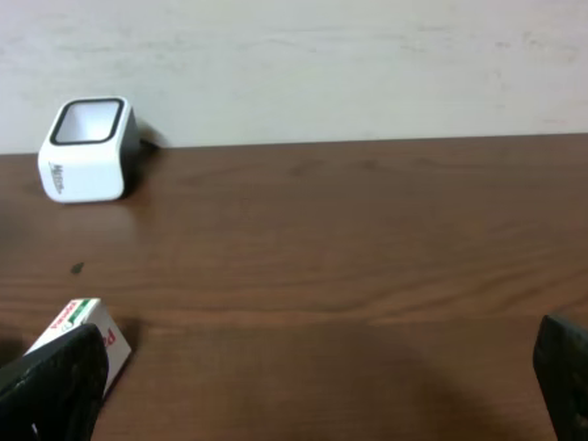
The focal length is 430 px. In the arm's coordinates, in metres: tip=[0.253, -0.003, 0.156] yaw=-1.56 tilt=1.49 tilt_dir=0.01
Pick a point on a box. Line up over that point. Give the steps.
Box: at (84, 310)
Going straight down, the gripper lands: below the image
Offset right in the image ~ -0.147 m
Offset up in the image ~ 0.132 m
Image right, in the arm's axes = (cos(yaw), sin(yaw)) = (cos(-1.56), sin(-1.56)) = (0.011, -1.000)
Image up, in the arm's axes = (-sin(yaw), cos(yaw)) = (1.000, 0.011)
Move = offset right * image right + offset up * image up = -0.147 * (0.011, -1.000) + 0.132 * (1.000, 0.011) = (0.130, 0.148) m
New position = tip + move = (0.253, -0.003) + (0.130, 0.148) = (0.383, 0.145) m
Length of the move = sqrt(0.130**2 + 0.148**2) = 0.197 m
Lined up already (within 0.02 m)? 0.197 >= 0.02, so no
